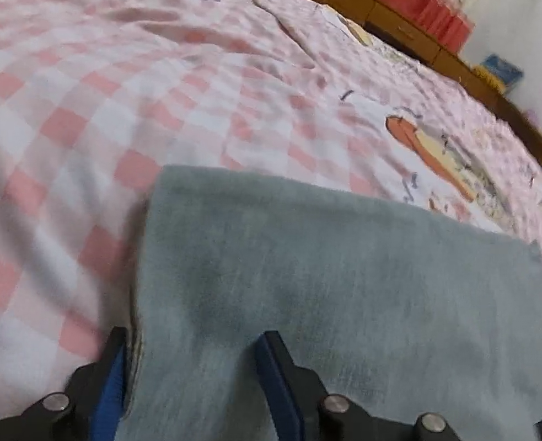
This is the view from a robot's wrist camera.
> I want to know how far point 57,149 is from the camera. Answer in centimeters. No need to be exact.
Roughly 10 centimeters from the viewpoint.
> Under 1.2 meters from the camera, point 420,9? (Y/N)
N.
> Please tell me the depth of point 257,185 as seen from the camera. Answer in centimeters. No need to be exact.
Around 13 centimeters.
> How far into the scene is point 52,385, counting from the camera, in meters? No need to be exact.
It's about 0.07 meters away.
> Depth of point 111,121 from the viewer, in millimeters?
123 millimeters.
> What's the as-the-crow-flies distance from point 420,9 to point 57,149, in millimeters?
I'd say 2965 millimeters.
